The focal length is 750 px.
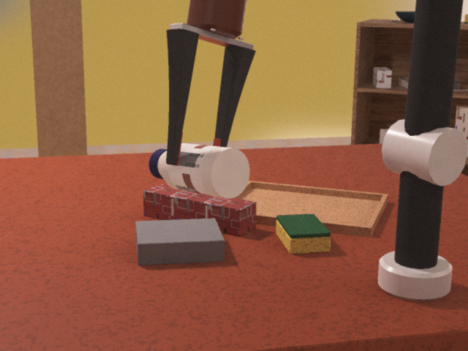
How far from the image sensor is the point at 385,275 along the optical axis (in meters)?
0.914

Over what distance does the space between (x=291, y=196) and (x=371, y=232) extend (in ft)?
0.733

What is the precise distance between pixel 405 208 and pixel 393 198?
434 millimetres

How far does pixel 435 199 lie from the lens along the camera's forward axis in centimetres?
88.4

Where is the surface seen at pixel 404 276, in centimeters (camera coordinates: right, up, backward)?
(20.3, -11.9, -89.2)

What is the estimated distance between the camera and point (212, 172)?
25.81 inches

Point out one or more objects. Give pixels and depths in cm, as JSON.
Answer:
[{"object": "tray", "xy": [318, 201], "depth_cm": 128.8}, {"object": "sponge", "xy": [303, 233], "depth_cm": 104.2}]

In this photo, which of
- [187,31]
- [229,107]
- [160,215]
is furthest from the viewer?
[160,215]

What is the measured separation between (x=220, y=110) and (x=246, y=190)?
0.615 metres

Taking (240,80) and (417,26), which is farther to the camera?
(417,26)

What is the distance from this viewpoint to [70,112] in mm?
4373

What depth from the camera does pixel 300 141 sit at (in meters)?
5.895

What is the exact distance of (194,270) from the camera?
3.232 feet

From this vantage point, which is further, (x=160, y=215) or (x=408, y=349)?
(x=160, y=215)

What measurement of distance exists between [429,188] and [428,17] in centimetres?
19.5

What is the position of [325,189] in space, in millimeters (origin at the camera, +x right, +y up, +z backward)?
(160, -25, -1321)

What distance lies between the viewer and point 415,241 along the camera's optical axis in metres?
0.896

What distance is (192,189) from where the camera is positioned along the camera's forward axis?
27.11 inches
